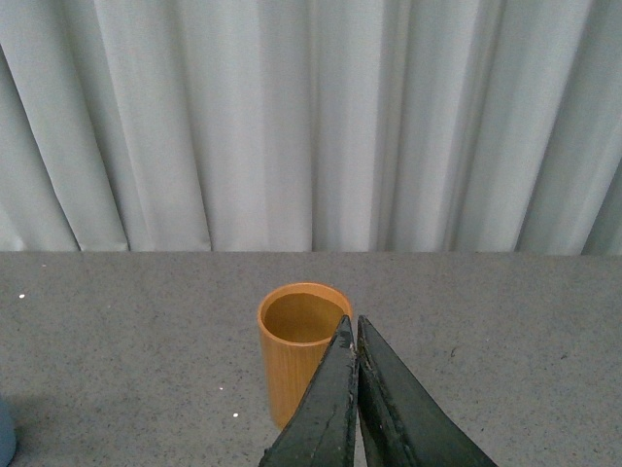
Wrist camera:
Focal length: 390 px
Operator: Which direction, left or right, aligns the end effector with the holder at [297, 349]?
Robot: left
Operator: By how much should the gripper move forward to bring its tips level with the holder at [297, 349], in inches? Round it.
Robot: 6 in
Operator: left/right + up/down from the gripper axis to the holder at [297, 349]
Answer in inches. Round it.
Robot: left 1 in, down 6 in
